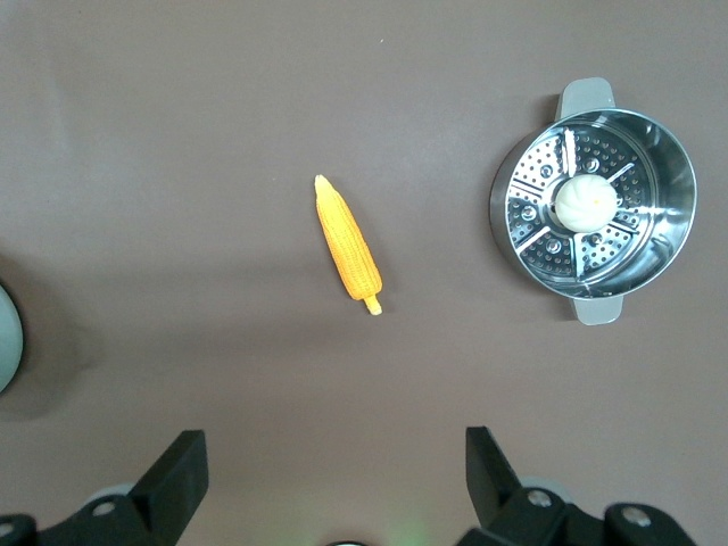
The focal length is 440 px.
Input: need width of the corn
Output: 4.6 cm
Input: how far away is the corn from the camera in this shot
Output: 59.6 cm
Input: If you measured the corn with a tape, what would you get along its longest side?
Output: 21.0 cm
